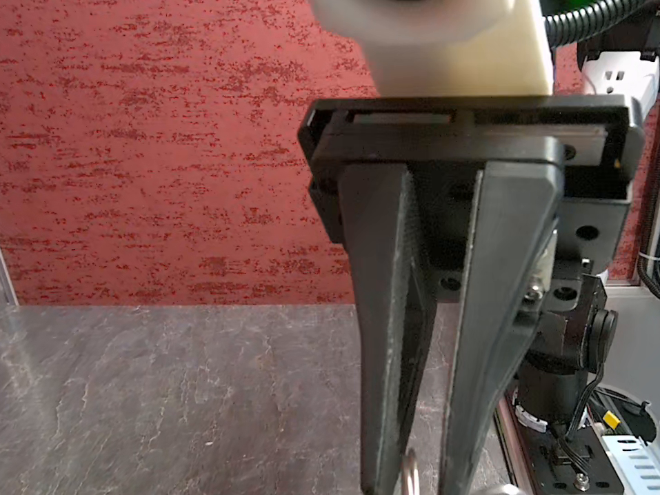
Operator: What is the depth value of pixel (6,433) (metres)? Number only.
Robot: 0.496
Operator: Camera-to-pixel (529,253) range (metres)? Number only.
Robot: 0.107
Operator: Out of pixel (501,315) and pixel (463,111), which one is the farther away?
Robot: pixel (463,111)
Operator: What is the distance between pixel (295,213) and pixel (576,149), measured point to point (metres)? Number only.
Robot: 0.615
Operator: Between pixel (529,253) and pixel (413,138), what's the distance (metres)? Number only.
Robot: 0.046
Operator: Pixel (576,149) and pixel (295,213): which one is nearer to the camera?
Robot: pixel (576,149)
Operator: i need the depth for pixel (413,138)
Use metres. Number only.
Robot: 0.131
